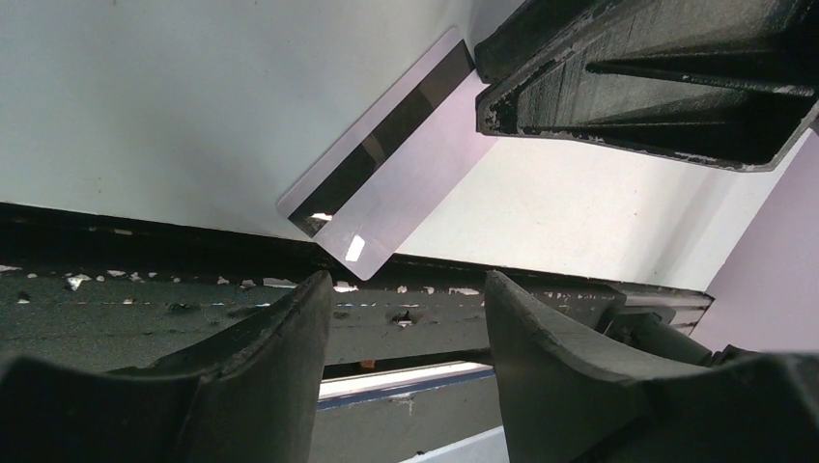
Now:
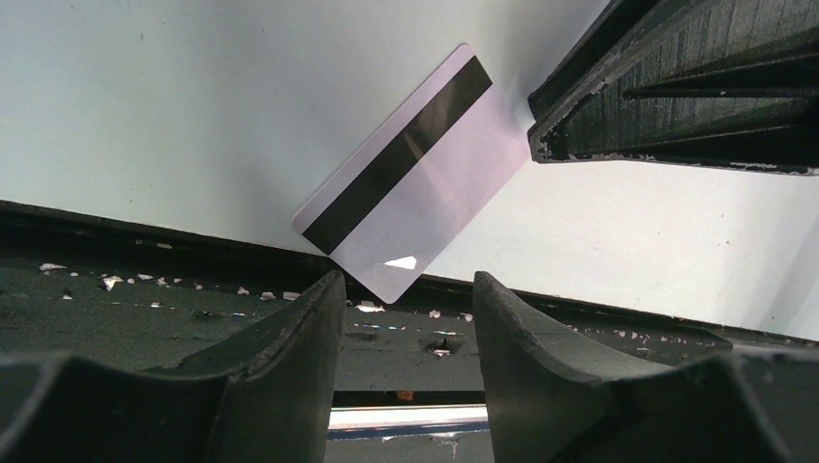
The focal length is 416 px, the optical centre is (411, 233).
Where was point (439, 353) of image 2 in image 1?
[403, 324]
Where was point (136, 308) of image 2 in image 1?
[106, 306]
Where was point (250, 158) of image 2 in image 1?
[235, 143]
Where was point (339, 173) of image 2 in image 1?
[324, 158]
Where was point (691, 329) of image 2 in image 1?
[596, 285]
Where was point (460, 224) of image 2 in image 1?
[431, 205]
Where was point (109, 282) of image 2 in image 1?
[75, 281]
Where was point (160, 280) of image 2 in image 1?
[134, 275]
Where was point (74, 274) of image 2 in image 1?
[32, 275]
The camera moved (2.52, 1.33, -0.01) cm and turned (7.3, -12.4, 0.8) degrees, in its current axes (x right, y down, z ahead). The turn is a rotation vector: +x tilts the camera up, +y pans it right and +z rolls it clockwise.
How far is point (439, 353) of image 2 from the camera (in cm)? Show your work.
Same point in image 1: (403, 324)
Lens distortion: small
Without the rotation = (403, 324) rotated by (-7.3, 12.4, -0.8) degrees = (497, 384)
Shift in x = 497 − 439 = 58 px
Pixels from centre = 497 − 411 = 86 px
Depth = (focal length × move right − pixels from centre × move ahead) ÷ shift = (416 × 2.52 − 86 × (-0.01)) ÷ 58 = (1048.32 − (-0.86)) ÷ 58 = 1049.18 ÷ 58 = 18.1 cm
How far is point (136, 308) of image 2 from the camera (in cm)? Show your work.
Same point in image 1: (106, 306)
Lens distortion: small
Without the rotation = (106, 306) rotated by (-7.3, 12.4, -0.8) degrees = (222, 353)
Shift in x = 222 − 136 = 86 px
Pixels from centre = 222 − 411 = -189 px
Depth = (focal length × move right − pixels from centre × move ahead) ÷ shift = (416 × 2.52 − (-189) × (-0.01)) ÷ 86 = (1048.32 − 1.89) ÷ 86 = 1046.43 ÷ 86 = 12.2 cm
